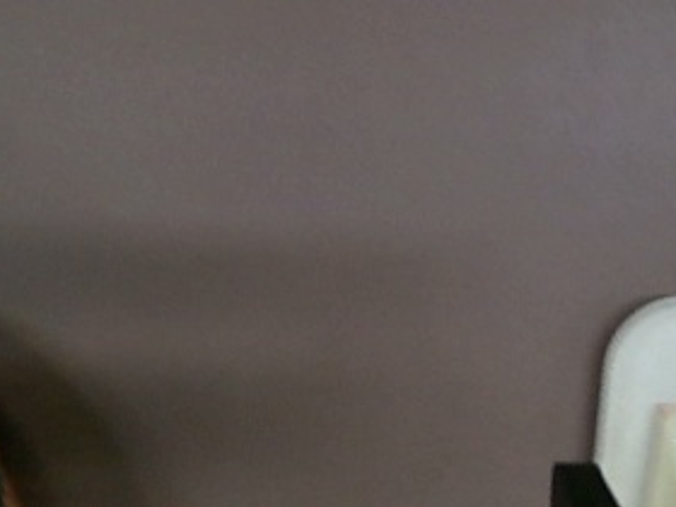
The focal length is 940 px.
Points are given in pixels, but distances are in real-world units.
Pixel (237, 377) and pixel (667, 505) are 194 millimetres apart.
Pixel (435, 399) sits 414 millimetres from the camera.
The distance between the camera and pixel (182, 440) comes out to 430 millimetres.
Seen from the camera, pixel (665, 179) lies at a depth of 392 millimetres.
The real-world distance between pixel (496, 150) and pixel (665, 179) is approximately 73 millimetres.
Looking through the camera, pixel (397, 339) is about 414 millimetres away.
